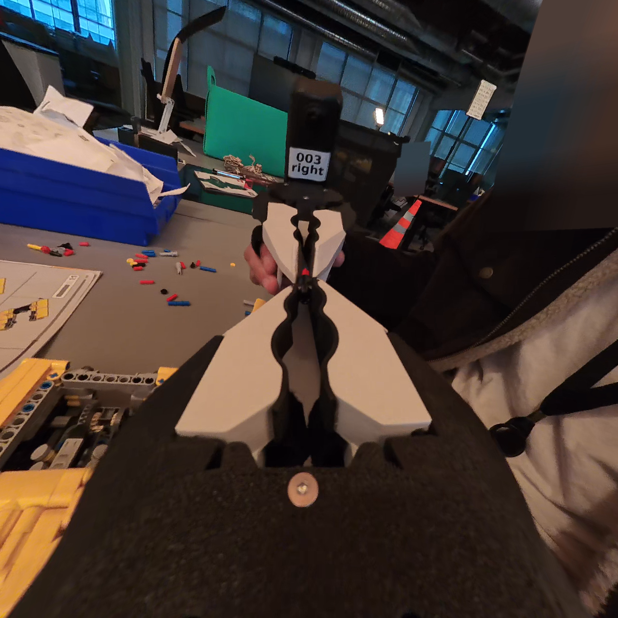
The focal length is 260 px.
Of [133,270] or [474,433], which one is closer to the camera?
[474,433]

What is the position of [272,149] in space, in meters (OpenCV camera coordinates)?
(-0.168, -0.734, 1.193)

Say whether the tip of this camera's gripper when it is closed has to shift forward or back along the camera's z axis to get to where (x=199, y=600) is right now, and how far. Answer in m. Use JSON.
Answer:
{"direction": "back", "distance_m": 0.115}

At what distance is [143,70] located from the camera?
2.242 meters

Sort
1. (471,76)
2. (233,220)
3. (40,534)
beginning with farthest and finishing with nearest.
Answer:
(471,76) → (233,220) → (40,534)

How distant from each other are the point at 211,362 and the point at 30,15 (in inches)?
282.35

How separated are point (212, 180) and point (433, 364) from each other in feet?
2.783

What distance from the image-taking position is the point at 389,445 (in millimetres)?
62

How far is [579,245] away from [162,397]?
343 mm

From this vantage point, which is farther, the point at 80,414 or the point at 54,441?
the point at 80,414

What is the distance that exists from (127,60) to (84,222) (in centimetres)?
683.6

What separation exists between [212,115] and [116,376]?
1295 millimetres

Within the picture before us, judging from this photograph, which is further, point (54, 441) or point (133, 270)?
point (133, 270)

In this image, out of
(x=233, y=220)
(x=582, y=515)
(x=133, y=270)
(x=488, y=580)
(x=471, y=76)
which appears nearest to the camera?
(x=488, y=580)

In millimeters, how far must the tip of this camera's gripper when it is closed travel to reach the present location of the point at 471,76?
6913

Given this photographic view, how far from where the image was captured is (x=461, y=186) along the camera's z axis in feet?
12.461

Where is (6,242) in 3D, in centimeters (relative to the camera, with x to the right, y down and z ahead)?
(-38.3, -8.5, 32.9)

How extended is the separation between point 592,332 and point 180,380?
0.350m

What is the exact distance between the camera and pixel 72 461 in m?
0.149

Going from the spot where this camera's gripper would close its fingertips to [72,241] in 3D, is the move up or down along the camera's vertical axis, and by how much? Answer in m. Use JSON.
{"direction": "up", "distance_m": 0.081}

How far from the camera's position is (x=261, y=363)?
0.271ft

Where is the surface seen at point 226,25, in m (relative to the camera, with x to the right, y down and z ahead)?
(-1.562, -5.362, 4.905)

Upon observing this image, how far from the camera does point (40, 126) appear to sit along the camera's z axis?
1.321ft

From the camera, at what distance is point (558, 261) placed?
0.823ft

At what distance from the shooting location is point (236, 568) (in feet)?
0.133

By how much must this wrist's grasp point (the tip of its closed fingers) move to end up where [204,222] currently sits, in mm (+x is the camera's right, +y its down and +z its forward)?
(-226, -173, 409)

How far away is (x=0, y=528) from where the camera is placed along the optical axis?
0.098m
